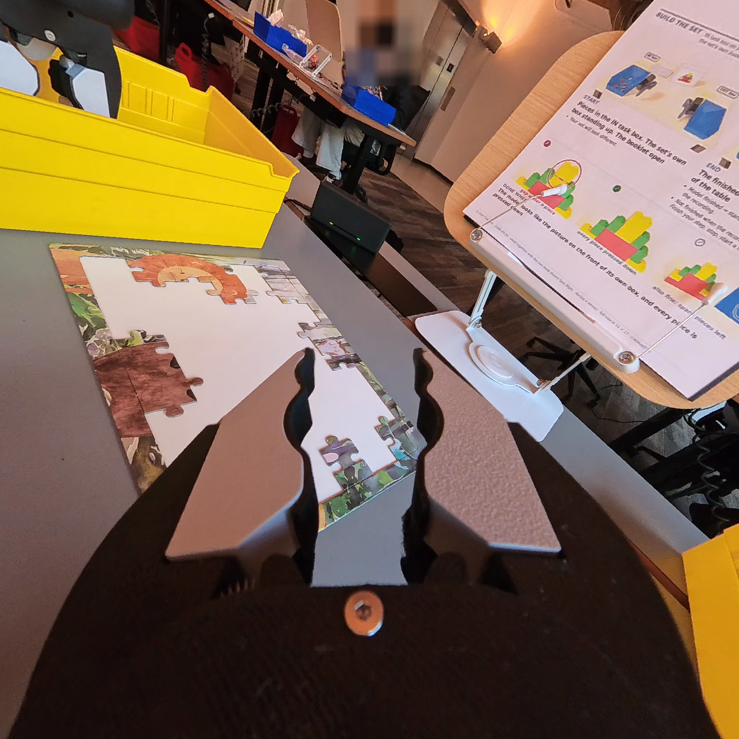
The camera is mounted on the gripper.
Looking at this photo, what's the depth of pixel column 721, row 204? 28.9 centimeters
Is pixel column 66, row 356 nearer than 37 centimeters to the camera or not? yes
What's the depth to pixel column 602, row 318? 31.8 centimeters
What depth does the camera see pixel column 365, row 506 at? 23.6 centimeters
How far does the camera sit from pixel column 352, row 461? 25.8 centimeters
